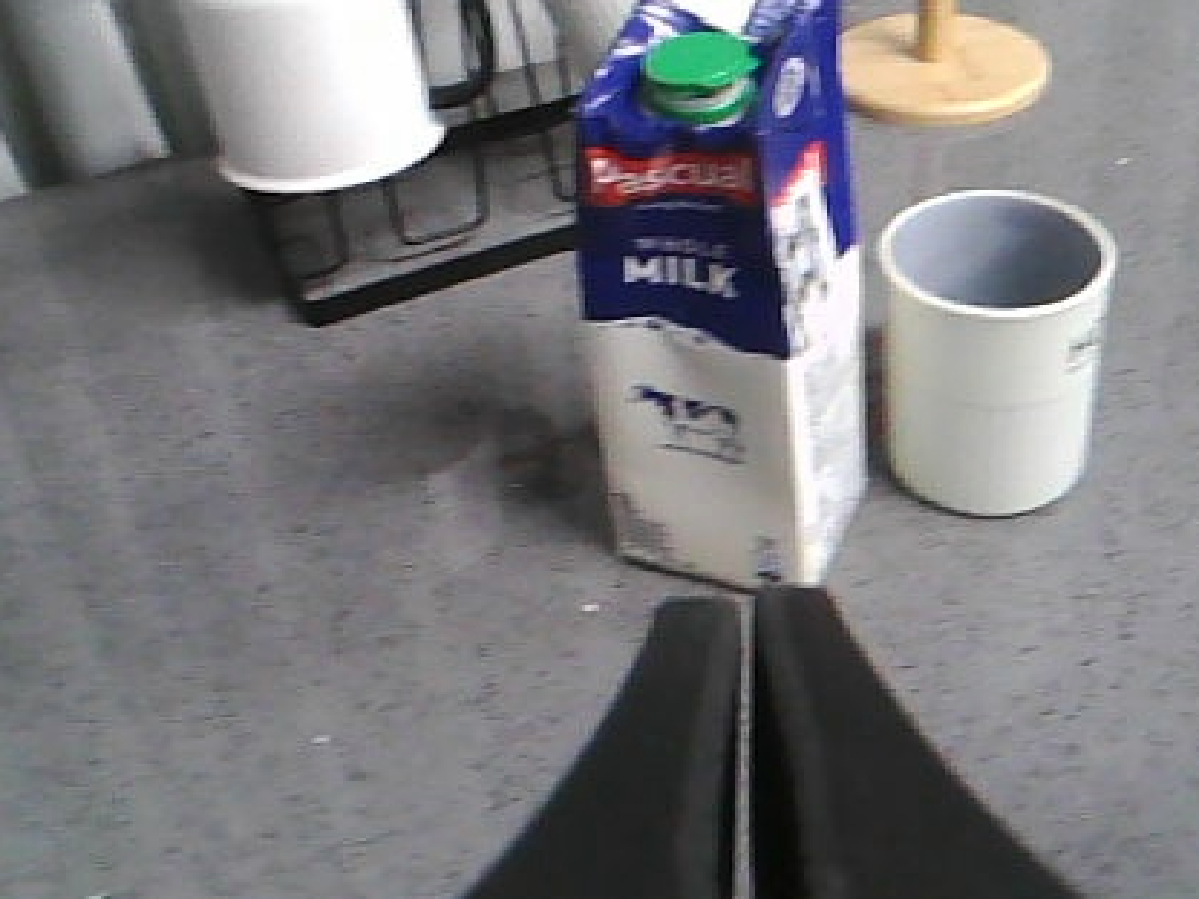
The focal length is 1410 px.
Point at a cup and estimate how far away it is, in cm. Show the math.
Pixel: (1001, 275)
Opposite edges: (997, 191), (997, 514)
Apparent span = 514 − 191 = 323 px
True span ≈ 12.0 cm
Distance from the camera = focal length × true span ÷ apparent span = 1410 × 12.0 ÷ 323 = 52.4 cm
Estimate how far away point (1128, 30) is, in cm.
83.7
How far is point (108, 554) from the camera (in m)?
0.53
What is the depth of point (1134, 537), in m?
0.50
